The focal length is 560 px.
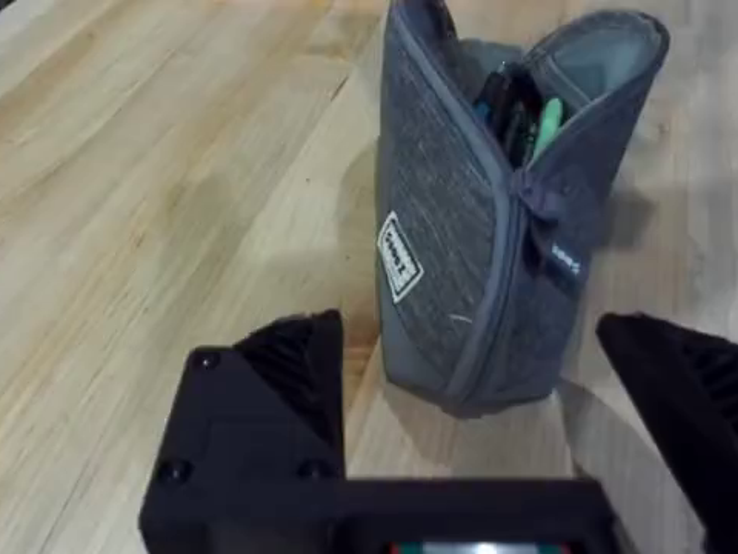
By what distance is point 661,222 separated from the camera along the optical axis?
0.32m

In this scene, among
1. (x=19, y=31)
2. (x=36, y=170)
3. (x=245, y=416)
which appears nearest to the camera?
(x=245, y=416)

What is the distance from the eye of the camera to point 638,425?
0.24m

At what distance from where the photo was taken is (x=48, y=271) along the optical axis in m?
0.30

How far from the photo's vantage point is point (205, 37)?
1.434ft

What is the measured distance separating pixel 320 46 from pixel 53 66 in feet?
0.67

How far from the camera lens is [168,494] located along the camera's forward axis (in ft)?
0.36

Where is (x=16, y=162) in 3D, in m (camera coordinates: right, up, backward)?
(-0.226, 0.073, -0.350)

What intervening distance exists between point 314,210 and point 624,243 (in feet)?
0.56

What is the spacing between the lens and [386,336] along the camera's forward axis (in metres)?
0.26

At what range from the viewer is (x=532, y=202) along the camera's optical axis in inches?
8.05

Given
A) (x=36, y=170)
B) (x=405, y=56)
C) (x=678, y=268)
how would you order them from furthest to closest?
(x=36, y=170), (x=678, y=268), (x=405, y=56)

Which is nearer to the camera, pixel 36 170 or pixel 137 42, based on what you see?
pixel 36 170

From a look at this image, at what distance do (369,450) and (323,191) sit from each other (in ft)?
0.52

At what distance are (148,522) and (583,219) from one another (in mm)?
201

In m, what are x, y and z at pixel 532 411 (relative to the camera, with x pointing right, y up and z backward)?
(0.072, -0.059, -0.249)

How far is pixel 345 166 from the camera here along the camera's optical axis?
346mm

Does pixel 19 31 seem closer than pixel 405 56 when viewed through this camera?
No

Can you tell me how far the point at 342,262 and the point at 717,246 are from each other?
20.0 centimetres

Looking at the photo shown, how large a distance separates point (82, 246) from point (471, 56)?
258 mm

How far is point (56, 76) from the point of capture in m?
0.41

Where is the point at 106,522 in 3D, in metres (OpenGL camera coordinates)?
(-0.105, -0.099, -0.220)

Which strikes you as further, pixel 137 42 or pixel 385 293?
pixel 137 42
